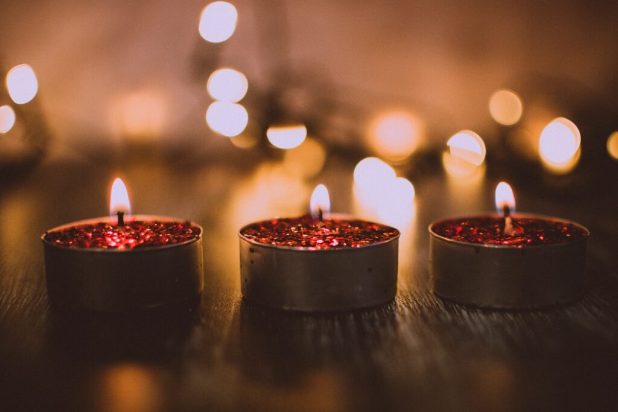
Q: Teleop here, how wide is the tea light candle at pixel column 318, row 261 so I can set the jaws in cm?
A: 3.8 centimeters
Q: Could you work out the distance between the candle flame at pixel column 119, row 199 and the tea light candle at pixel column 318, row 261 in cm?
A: 6.4 centimeters
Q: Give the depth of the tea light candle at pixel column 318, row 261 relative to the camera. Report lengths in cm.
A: 20.6 centimeters
